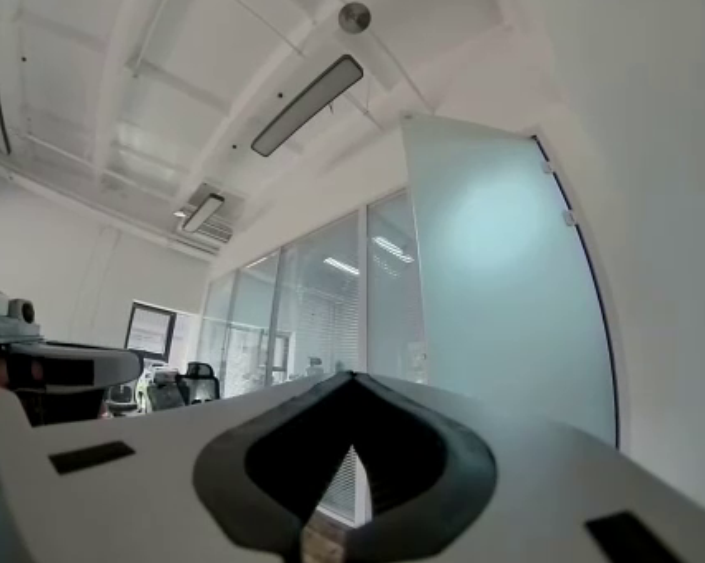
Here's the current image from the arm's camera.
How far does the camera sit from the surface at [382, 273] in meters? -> 1.71
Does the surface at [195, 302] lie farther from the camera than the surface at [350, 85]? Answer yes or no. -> Yes
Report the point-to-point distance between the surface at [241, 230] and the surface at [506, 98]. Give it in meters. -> 3.80
